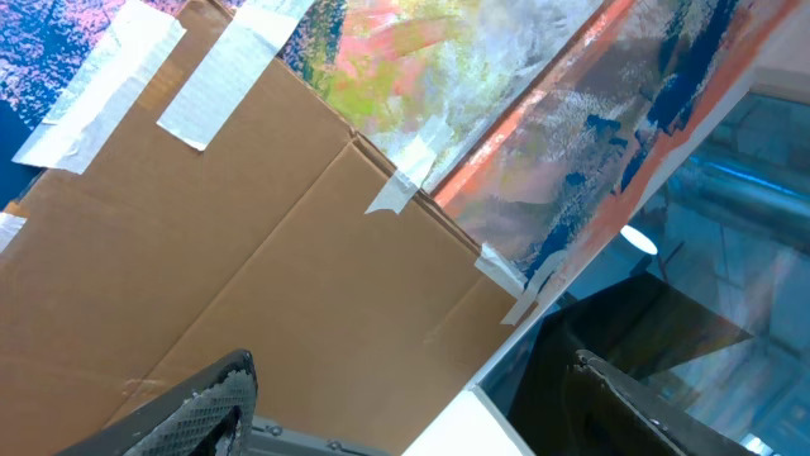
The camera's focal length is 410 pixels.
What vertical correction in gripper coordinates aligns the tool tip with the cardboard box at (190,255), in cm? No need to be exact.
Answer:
16 down
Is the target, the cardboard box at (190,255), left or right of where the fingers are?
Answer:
left
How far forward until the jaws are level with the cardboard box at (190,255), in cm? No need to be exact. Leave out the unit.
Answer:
33
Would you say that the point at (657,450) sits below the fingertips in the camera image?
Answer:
yes
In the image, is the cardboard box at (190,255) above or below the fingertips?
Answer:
above
